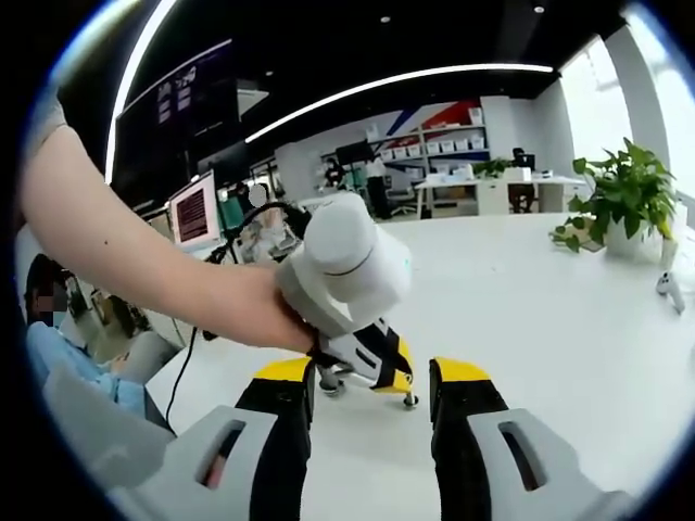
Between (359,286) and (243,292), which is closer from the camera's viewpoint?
(359,286)

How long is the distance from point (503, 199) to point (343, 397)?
2988mm

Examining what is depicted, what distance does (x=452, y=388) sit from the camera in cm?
7.5

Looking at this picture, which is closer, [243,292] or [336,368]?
[243,292]

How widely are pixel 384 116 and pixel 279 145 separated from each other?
309.4cm

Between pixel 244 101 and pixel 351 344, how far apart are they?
3.727 metres

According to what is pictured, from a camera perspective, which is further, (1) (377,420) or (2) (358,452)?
(1) (377,420)

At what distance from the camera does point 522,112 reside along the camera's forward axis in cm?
351.3

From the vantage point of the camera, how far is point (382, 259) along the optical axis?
117 mm

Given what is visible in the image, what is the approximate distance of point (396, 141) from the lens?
5077mm

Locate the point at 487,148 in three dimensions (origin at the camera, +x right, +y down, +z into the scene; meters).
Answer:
(2.700, -2.492, 4.204)

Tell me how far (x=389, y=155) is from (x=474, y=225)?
195.77 inches

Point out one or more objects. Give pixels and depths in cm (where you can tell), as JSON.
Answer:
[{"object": "monitor", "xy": [193, 212], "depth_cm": 64.1}, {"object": "plant", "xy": [624, 195]}]

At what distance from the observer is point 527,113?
11.386 feet

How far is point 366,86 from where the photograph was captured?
3132 millimetres

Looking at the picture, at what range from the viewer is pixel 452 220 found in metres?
1.029

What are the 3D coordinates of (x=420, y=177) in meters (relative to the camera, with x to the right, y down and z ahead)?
(1.289, -1.942, 5.110)

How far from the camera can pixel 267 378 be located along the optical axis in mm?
81
